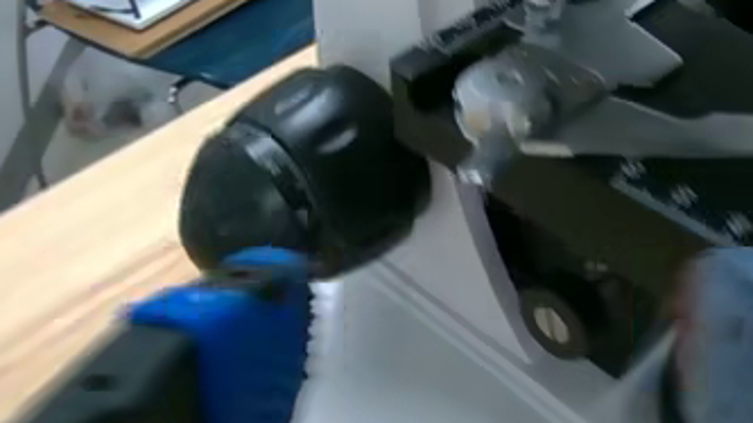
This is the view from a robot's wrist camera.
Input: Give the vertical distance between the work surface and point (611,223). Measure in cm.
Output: 18cm.
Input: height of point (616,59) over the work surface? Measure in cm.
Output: 18cm.
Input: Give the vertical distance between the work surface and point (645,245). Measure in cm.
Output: 17cm.
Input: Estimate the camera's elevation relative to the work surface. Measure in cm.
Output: 28cm.
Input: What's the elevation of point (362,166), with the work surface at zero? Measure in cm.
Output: 14cm.
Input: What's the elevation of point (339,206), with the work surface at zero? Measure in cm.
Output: 13cm.
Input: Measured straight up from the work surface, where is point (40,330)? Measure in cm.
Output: 0cm.
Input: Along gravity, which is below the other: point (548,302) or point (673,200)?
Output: Point (548,302).
